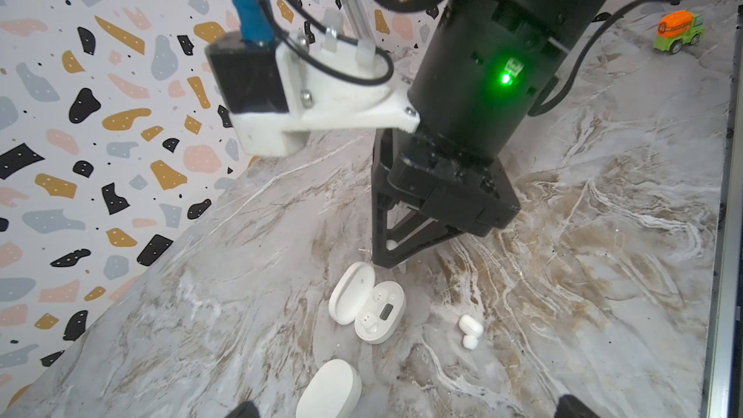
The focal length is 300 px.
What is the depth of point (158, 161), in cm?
51.8
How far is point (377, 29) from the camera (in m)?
0.761
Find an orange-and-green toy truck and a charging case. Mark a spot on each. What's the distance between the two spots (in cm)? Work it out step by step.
Orange-and-green toy truck: at (679, 29), depth ≈ 35.6 cm
Charging case: at (368, 303), depth ≈ 29.6 cm
Offset across the image ≈ 46.9 cm
Depth offset = 35.6 − 29.6 = 6.0 cm
Total distance = √(offset across the image² + depth offset²) = √(46.9² + 6.0²) = 47.3 cm
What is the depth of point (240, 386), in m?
0.312
